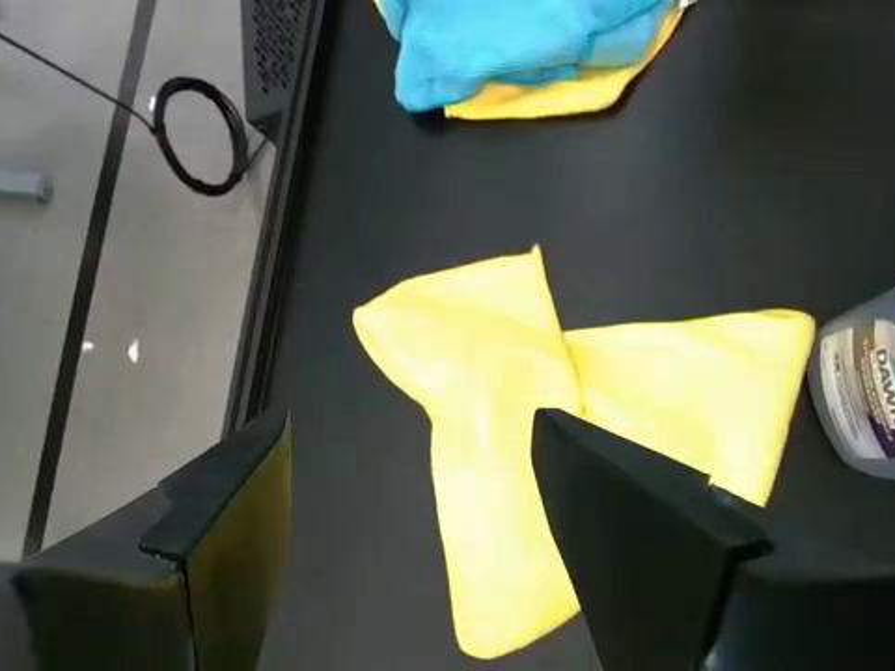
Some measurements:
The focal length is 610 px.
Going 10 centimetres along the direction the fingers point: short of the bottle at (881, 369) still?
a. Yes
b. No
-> a.
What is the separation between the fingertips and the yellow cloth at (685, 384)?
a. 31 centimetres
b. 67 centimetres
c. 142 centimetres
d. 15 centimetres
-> a.
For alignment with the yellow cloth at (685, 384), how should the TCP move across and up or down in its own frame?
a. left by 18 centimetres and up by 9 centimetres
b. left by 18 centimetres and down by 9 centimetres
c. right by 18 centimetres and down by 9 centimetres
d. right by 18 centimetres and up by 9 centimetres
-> c.
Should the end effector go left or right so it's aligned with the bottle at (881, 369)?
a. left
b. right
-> b.
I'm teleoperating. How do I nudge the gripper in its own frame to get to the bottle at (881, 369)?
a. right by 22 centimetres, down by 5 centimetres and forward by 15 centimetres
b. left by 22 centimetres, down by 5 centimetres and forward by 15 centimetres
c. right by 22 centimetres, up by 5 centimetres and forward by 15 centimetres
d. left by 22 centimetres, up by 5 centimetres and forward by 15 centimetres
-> a.
